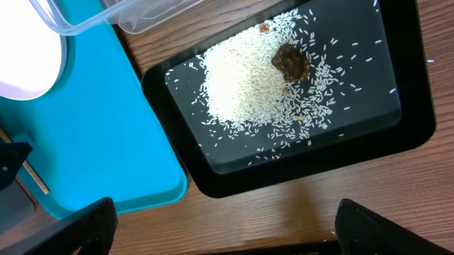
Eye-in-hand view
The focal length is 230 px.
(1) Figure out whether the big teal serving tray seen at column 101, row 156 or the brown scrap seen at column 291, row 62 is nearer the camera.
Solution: brown scrap
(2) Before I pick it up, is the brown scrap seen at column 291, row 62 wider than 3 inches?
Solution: No.
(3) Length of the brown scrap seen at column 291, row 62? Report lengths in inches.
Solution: 1.8
